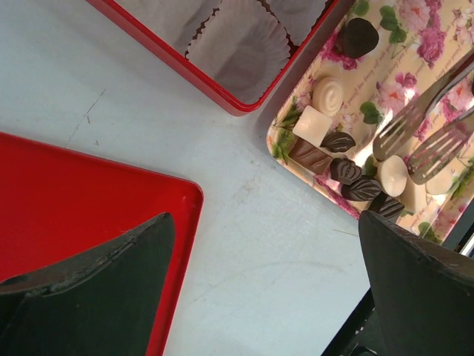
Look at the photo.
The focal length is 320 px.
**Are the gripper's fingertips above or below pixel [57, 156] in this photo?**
below

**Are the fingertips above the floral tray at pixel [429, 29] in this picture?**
no

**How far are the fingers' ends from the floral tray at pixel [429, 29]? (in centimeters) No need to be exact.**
27

